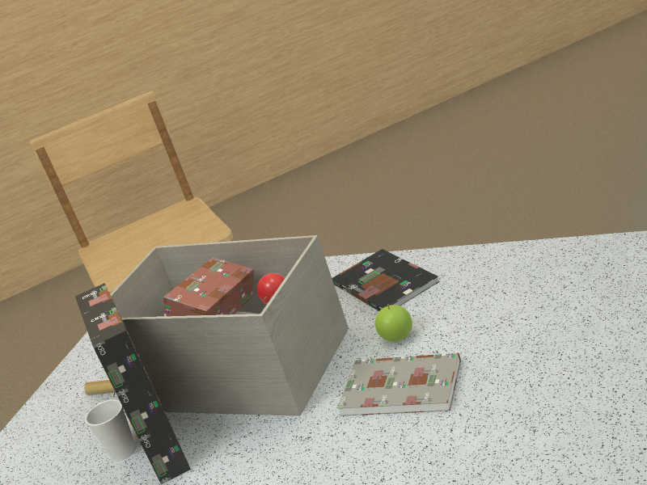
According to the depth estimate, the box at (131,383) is 1.5 meters from the camera.
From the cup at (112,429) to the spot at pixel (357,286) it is 0.6 meters.
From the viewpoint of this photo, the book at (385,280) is 1.9 meters away.
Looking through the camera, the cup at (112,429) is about 1.6 meters away.
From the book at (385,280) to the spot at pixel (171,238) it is 1.1 meters.
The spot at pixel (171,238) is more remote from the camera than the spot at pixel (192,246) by 1.0 meters.
